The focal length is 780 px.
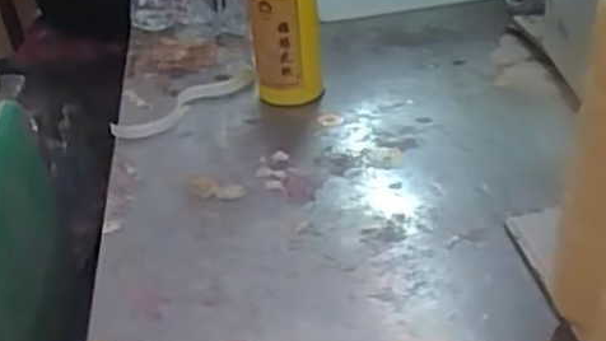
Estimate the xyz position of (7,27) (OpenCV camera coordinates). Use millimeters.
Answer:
(-740, -359, 1958)

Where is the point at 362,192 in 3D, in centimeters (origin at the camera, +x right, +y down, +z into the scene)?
(5.7, 2.1, 75.1)

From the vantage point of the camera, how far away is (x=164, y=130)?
2.840 feet

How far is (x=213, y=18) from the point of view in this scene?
1084 mm

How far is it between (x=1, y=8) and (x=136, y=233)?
55.85 inches

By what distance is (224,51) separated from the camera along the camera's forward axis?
1035mm

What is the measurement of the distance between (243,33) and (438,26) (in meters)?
0.273

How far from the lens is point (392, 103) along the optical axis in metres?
0.896

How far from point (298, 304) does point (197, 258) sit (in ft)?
0.343

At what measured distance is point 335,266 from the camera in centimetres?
66.1

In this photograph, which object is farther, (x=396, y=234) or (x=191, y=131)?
(x=191, y=131)

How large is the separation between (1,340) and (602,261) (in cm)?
59.5

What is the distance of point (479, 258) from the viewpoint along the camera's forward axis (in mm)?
665

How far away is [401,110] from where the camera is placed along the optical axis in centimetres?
88.9

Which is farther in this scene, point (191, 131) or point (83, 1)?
point (83, 1)

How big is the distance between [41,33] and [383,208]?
49.79 inches

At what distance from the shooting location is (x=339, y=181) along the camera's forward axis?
768mm

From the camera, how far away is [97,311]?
0.624m

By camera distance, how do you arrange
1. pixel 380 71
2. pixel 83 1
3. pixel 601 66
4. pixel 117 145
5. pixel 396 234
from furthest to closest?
pixel 83 1
pixel 380 71
pixel 117 145
pixel 396 234
pixel 601 66

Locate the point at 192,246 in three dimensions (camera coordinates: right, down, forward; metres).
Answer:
(-0.096, 0.066, 0.692)

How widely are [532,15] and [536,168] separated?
32.6 cm

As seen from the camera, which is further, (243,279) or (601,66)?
(243,279)

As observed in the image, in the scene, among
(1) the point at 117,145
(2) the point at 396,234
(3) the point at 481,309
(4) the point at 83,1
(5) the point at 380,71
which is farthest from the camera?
(4) the point at 83,1
